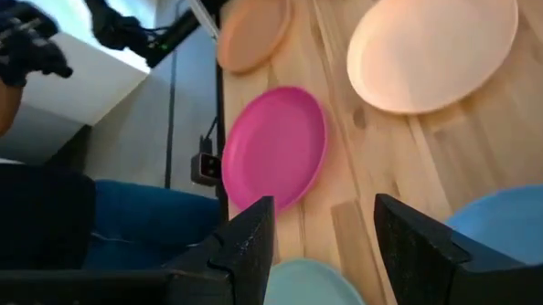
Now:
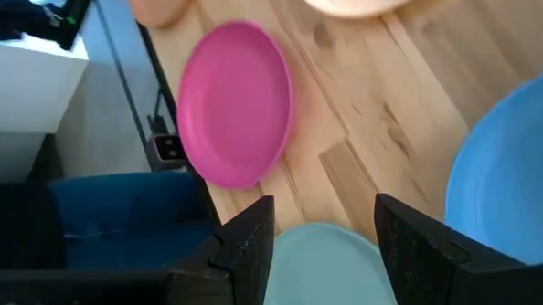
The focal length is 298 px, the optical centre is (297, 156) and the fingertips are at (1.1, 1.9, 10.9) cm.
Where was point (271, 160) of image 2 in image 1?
[293, 198]
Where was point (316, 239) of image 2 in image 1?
[308, 276]
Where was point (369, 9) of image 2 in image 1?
[399, 109]
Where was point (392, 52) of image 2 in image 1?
[409, 144]
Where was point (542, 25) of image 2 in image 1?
[517, 154]
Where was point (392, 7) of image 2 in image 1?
[416, 112]
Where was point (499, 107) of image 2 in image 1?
[474, 201]
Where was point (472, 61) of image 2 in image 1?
[465, 166]
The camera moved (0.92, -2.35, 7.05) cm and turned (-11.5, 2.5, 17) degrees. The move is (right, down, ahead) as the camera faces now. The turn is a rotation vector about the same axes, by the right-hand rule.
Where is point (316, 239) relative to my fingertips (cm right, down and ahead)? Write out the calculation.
Match in image 1: (308, 276)
Lens distortion: small
With the camera's turn undone = (308, 276) rotated by (11.5, -2.5, -17) degrees = (319, 205)
Shift in y = 205 - 239 = -34 px
Pixels from centre = 205 - 156 = 49 px
Depth = (focal length * move down - pixels from centre * move ahead) / shift = (298 * (-2.35) - 49 * 7.05) / (-34) = (-700.3 - 345.45) / (-34) = -1045.75 / (-34) = 30.8 cm
Right of the camera = (x - centre x) * depth / focal length = (316 - 297) * 30.8 / 298 = 2.0 cm
Down from the camera = (y - centre y) * depth / focal length = (239 - 156) * 30.8 / 298 = 8.6 cm
From the fingertips = (right, down, depth) - fingertips = (2.0, 8.6, 30.8) - (1.1, 1.9, 10.9) = (0.9, 6.7, 19.9) cm
Between the fingers? no
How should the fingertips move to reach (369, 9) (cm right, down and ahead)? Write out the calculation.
Match in image 1: (399, 109)
Lens distortion: small
With the camera's turn undone = (399, 109) rotated by (11.5, -2.5, -17) degrees = (363, 19)
Shift in y = 19 - 9 = 10 px
Pixels from centre = 19 - 156 = -137 px
Depth = (focal length * move down - pixels from centre * move ahead) / shift = (298 * (-2.35) - (-137) * 7.05) / 10 = (-700.3 - (-965.85)) / 10 = 265.55 / 10 = 26.6 cm
Right of the camera ~ 6.5 cm
Down from the camera ~ -13.3 cm
From the fingertips = (right, down, depth) - fingertips = (6.5, -13.3, 26.6) - (1.1, 1.9, 10.9) = (5.4, -15.2, 15.7) cm
Between the fingers? no
